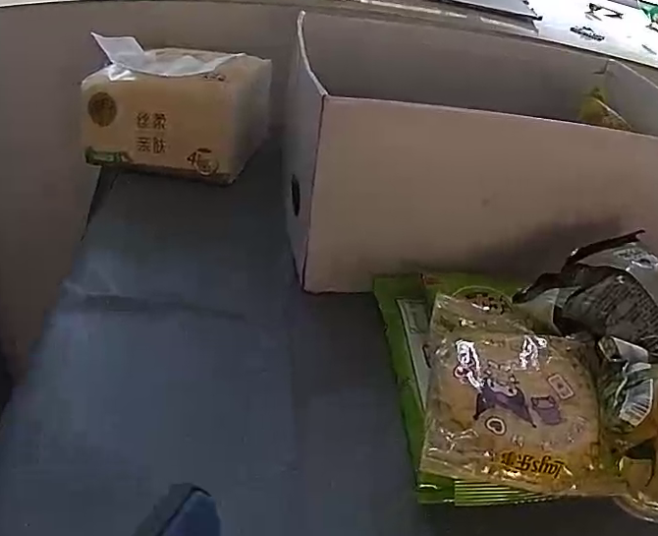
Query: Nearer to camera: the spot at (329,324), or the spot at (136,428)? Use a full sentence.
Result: Depth-wise, of the spot at (329,324) and the spot at (136,428), the nearer is the spot at (136,428).
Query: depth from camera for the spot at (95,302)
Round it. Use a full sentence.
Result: The z-distance from the camera to the spot at (95,302) is 33 cm.
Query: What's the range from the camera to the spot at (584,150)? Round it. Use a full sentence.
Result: Relative to the camera, the spot at (584,150) sits at a depth of 30 cm.
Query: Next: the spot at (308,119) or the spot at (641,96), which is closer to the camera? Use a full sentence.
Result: From the camera's viewpoint, the closer of the spot at (308,119) and the spot at (641,96) is the spot at (308,119).
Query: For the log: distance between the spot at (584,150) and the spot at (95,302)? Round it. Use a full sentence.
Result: From the spot at (584,150) to the spot at (95,302) it is 29 cm.
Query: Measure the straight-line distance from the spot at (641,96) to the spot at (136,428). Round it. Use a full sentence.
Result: Measured in 3D, the distance from the spot at (641,96) to the spot at (136,428) is 45 cm.
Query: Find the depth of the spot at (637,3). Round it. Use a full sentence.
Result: The depth at the spot at (637,3) is 99 cm.
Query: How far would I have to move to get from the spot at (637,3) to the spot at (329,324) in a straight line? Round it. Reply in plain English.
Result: Straight-line distance, the spot at (637,3) to the spot at (329,324): 104 cm.
